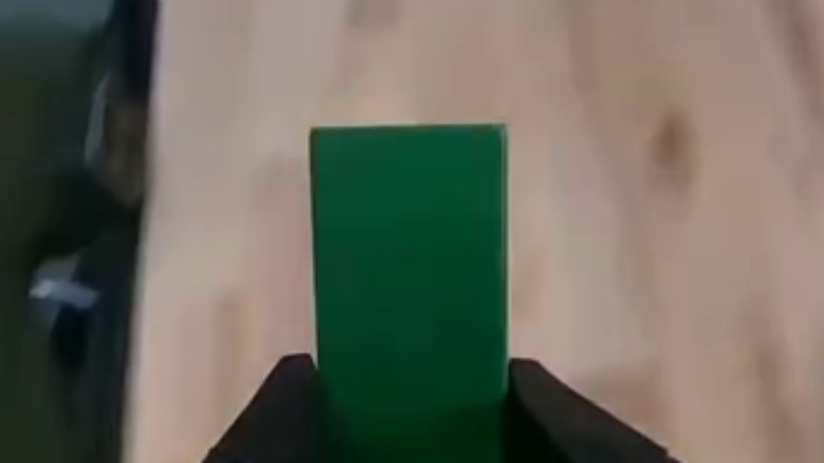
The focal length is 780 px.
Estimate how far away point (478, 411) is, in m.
0.091
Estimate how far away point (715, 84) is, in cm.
36.8
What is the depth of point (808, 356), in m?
0.313
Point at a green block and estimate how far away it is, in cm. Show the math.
Location: (409, 180)
Endpoints: (330, 408), (500, 408)
Span in the image = 500 - 330 = 170 px
Physical span ~ 2.0 cm
Distance from the camera = focal length * physical span / span in the image = 780 * 2.0 / 170 = 9.2 cm
